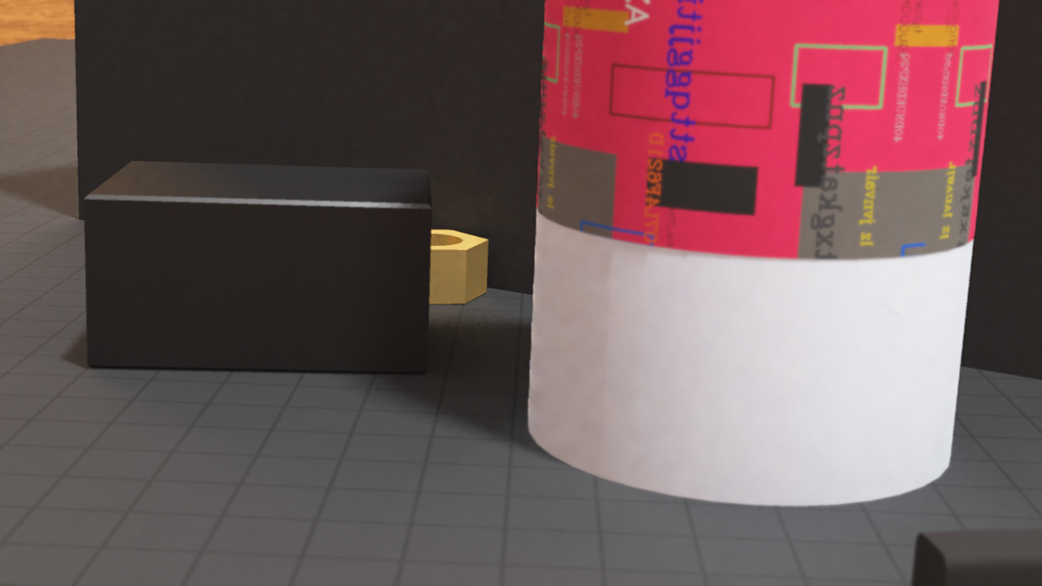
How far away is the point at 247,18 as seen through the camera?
41.9 cm

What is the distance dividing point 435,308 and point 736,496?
0.14 m

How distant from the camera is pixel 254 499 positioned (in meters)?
0.24

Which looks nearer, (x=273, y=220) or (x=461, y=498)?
(x=461, y=498)

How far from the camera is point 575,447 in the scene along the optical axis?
260mm

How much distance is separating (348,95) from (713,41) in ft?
0.62

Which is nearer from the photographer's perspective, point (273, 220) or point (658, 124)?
point (658, 124)

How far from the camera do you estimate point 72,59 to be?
40.64 inches

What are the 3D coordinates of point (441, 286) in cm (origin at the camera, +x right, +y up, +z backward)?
(-1.9, 0.1, -37.3)

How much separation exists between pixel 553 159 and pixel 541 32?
12.2cm

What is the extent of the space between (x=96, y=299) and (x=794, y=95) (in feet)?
0.48

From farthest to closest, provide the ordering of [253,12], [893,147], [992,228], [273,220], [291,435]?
[253,12] > [992,228] > [273,220] > [291,435] > [893,147]

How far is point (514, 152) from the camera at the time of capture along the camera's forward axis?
0.38 meters

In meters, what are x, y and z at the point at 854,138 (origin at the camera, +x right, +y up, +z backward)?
(0.050, 0.023, -0.235)

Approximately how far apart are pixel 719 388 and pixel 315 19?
0.20 meters

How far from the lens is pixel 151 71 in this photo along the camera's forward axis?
44.0 cm

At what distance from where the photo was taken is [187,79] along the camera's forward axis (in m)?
0.43

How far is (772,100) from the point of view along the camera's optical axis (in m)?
0.23

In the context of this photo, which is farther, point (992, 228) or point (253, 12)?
point (253, 12)

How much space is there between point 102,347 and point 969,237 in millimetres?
165

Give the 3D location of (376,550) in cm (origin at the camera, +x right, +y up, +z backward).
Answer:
(-2.1, -3.7, -22.2)

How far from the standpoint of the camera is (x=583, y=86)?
0.25m

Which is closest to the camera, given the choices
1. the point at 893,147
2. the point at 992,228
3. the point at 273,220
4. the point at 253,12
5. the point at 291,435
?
the point at 893,147
